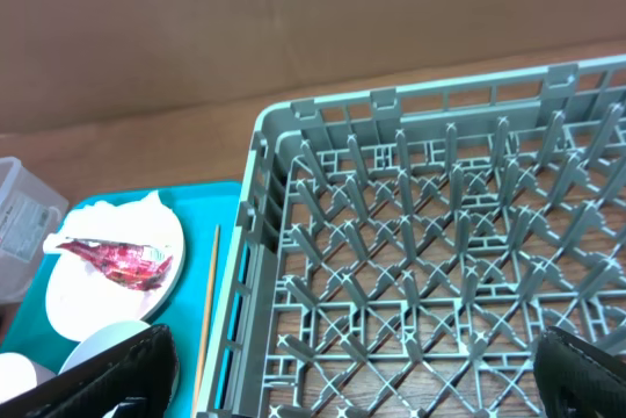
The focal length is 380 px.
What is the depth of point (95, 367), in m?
0.069
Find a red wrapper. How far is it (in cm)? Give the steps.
Location: (133, 265)
Edges: (111, 280), (115, 243)
Size in pixels = sqrt((115 - 111)**2 + (280 - 243)**2) = 37 px
Physical size ~ 4.7 cm
Depth = focal length * physical size / size in pixels = 380 * 4.7 / 37 = 48.3 cm
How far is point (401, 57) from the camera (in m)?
0.561
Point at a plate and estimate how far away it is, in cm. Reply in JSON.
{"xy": [91, 302], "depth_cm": 47.5}
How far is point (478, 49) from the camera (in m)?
0.547
